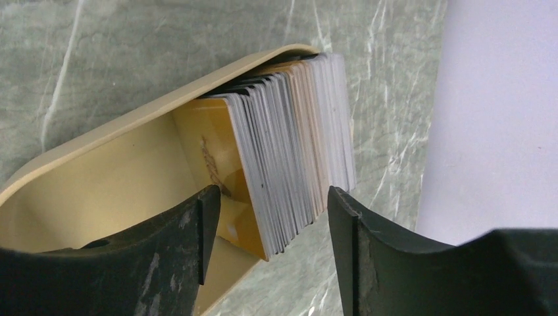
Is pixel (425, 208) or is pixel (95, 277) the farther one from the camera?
As for pixel (425, 208) and pixel (95, 277), the farther away is pixel (425, 208).
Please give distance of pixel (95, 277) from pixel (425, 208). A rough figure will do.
Pixel (425, 208) lies at a distance from pixel (95, 277) of about 466 millimetres.
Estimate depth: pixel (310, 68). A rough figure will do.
In camera coordinates, pixel (310, 68) has a depth of 147 millimetres.
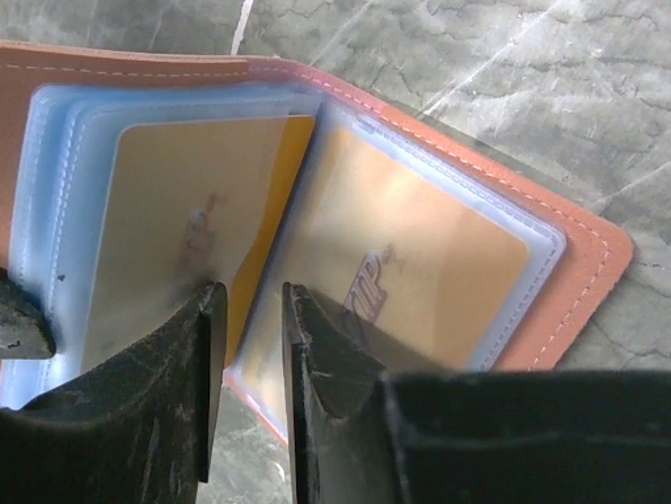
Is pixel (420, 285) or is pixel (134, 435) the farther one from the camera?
As for pixel (420, 285) and pixel (134, 435), the farther away is pixel (420, 285).
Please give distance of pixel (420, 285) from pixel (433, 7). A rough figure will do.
Pixel (433, 7) lies at a distance from pixel (420, 285) of about 62 millimetres.
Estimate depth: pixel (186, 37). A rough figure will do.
In camera coordinates, pixel (186, 37) has a depth of 162 millimetres.
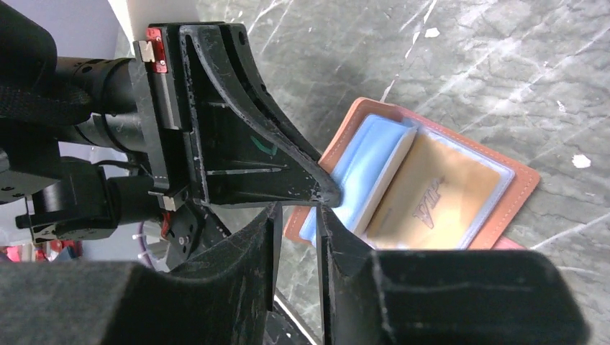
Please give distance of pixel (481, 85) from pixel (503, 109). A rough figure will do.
Pixel (503, 109) lies at a distance from pixel (481, 85) of about 19 millimetres.
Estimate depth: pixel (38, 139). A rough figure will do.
In camera coordinates, pixel (38, 139) has a depth of 204 millimetres.
